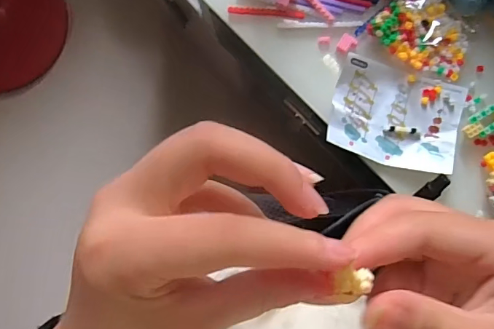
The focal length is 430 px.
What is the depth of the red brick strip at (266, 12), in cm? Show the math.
Endpoints: (227, 9), (305, 15)
Actual span ~ 9.7 cm
Apparent span = sqrt((305 - 227)**2 + (15 - 9)**2) = 78 px
Distance = focal length * actual span / apparent span = 430 * 9.7 / 78 = 53.5 cm
